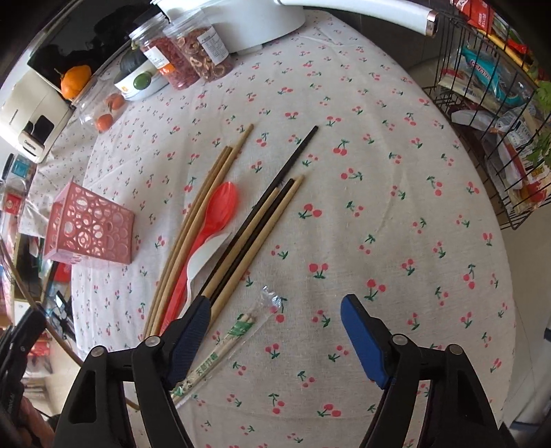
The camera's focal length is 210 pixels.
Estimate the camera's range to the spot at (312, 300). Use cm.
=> 14.5cm
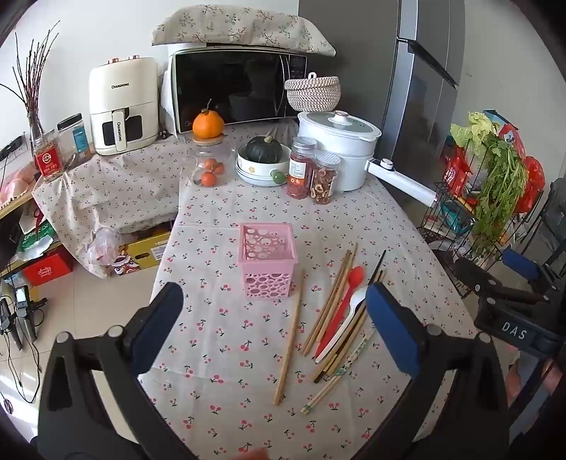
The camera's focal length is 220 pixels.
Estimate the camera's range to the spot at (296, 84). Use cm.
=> 51.3cm
